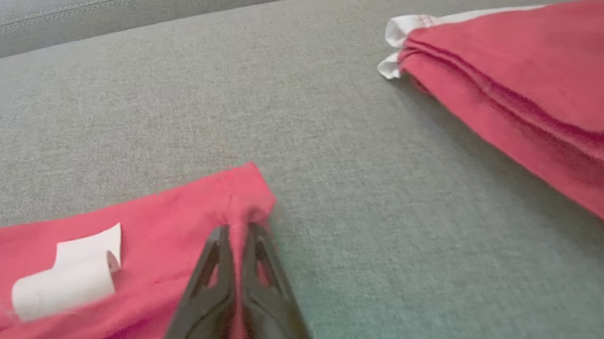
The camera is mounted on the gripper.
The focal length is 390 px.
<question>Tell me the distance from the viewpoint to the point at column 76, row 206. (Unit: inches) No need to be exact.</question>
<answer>7 inches</answer>
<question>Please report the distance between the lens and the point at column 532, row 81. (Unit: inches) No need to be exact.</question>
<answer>7 inches</answer>
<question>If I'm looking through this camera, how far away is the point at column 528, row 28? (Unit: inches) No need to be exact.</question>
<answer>8 inches</answer>
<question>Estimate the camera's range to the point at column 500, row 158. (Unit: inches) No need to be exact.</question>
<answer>8 inches</answer>
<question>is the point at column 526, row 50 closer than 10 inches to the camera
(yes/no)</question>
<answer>Yes</answer>
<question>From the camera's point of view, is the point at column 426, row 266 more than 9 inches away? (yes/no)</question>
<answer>No</answer>
